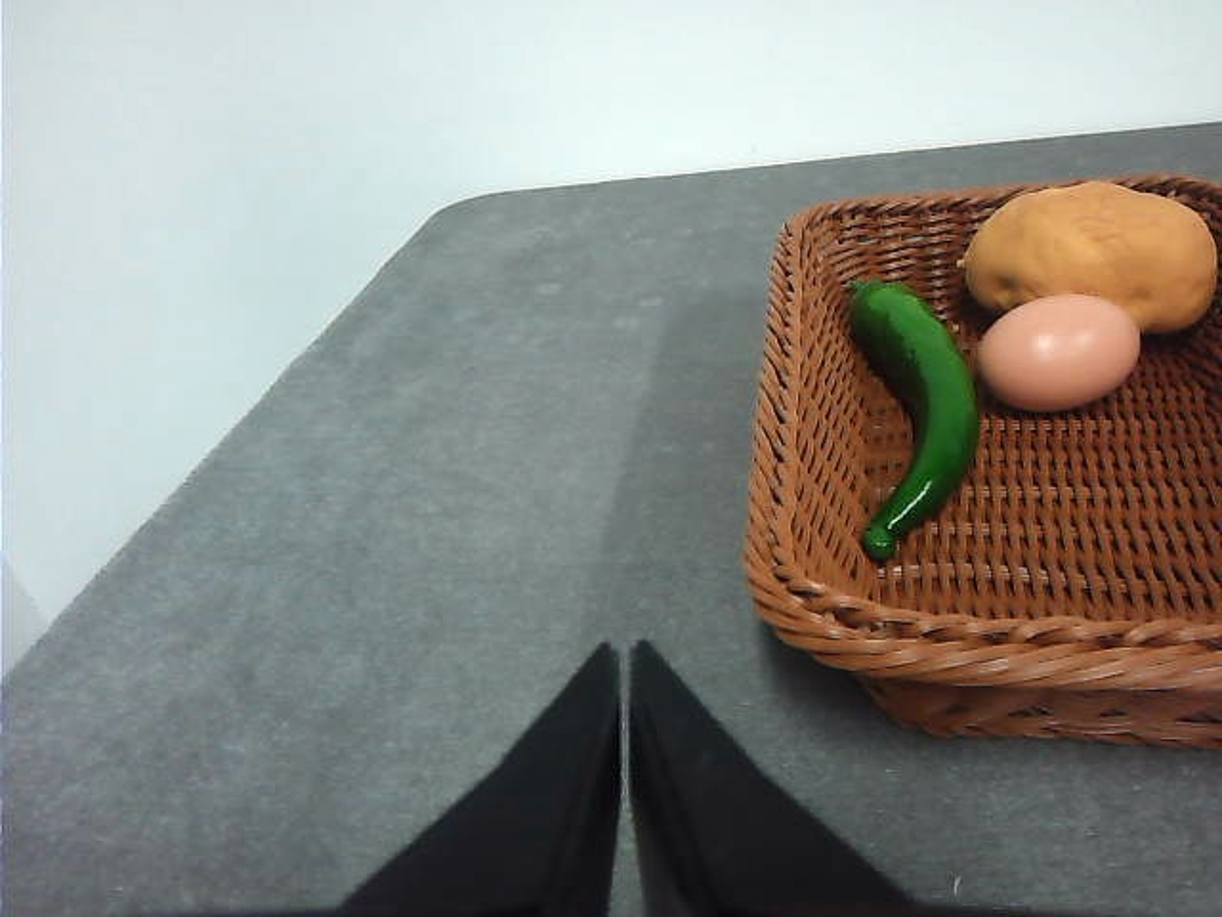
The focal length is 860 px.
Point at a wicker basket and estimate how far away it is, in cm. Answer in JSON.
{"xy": [821, 595], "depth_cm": 20.4}
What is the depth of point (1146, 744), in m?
0.226
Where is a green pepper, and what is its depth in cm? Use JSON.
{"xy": [927, 409], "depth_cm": 31.4}
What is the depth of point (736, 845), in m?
0.074
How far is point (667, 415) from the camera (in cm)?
39.9
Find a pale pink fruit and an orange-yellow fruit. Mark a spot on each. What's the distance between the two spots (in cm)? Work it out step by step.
Pale pink fruit: pixel (1054, 348), depth ≈ 32.0 cm
Orange-yellow fruit: pixel (1093, 251), depth ≈ 34.1 cm
Gap across the image ≈ 4.8 cm
Depth gap = 34.1 - 32.0 = 2.1 cm
Distance = sqrt(gap across the image^2 + depth gap^2) = sqrt(4.8^2 + 2.1^2) = 5.2 cm
